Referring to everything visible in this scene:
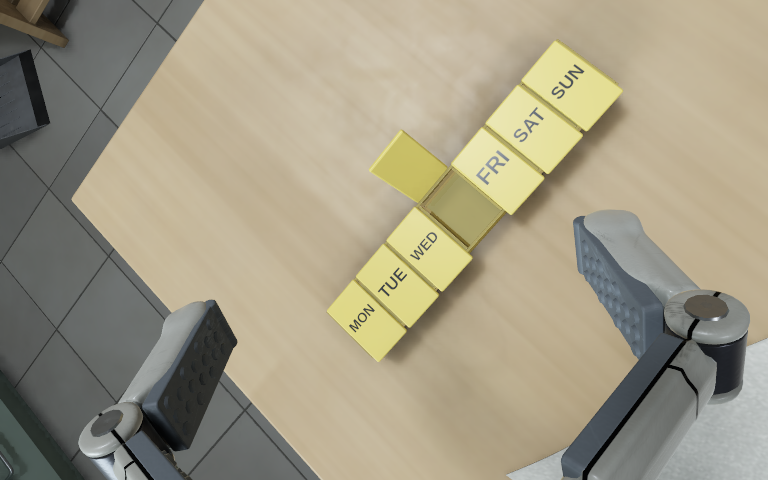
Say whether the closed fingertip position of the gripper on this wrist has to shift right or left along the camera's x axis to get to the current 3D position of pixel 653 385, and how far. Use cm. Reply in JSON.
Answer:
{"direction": "right", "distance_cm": 3.8}

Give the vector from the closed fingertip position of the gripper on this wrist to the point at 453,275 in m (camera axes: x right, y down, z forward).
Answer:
(0.033, 0.007, 0.122)

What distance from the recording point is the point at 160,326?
140.0cm

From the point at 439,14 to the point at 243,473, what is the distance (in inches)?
53.51

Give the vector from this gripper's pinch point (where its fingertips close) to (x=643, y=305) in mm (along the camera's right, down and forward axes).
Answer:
(44, 1, -42)

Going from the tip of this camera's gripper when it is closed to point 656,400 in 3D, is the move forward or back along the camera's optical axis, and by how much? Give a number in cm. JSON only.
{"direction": "back", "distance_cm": 5.8}

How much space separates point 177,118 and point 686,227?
0.30 metres

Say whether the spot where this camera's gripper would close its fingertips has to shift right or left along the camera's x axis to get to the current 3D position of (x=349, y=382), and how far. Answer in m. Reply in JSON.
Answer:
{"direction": "left", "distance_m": 0.022}

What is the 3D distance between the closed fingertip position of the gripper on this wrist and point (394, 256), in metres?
0.13

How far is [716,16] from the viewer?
235 mm

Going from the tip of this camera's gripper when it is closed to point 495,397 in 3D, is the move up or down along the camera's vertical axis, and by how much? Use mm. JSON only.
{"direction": "down", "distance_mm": 74}

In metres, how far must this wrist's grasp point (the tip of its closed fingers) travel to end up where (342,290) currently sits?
0.17

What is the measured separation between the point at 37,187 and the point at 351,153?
161.9 cm

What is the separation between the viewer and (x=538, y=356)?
0.858 ft

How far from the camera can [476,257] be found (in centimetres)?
27.0

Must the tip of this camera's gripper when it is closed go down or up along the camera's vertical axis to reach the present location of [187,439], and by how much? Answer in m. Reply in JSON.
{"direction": "down", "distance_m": 0.033}

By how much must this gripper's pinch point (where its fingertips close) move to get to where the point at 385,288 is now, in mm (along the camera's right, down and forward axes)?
(-1, 15, 132)

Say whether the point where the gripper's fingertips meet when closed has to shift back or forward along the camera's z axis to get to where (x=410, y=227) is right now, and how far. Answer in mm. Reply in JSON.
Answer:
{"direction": "forward", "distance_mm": 128}

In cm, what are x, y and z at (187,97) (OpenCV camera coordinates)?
(-12.7, -9.2, 32.1)

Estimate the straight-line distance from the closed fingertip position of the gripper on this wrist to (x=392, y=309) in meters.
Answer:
0.13
